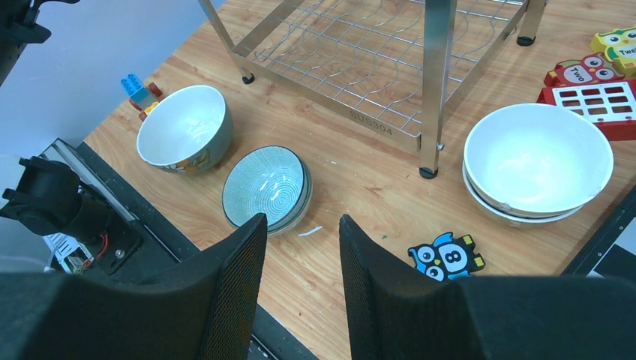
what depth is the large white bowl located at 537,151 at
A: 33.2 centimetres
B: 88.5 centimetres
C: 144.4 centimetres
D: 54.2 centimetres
A
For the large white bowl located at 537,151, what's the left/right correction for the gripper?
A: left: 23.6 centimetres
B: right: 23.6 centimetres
B
